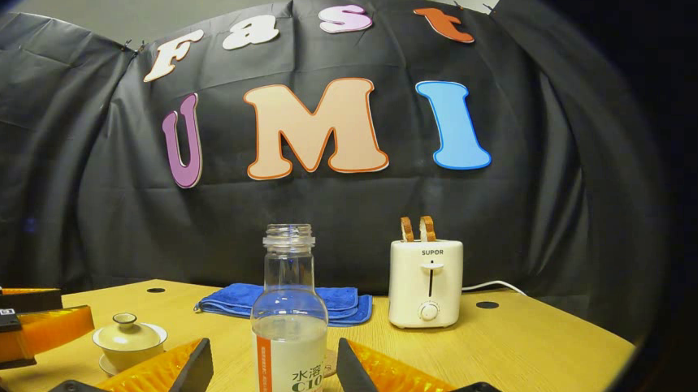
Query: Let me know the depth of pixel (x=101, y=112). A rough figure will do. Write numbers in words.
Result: six hundred ninety-three millimetres
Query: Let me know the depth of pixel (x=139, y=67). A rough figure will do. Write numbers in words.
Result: seven hundred ninety-nine millimetres
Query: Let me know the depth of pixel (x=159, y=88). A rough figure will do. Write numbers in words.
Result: seven hundred eighty-nine millimetres
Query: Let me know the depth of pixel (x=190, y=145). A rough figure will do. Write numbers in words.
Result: seven hundred seventeen millimetres
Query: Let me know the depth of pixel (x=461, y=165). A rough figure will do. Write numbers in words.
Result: six hundred forty millimetres
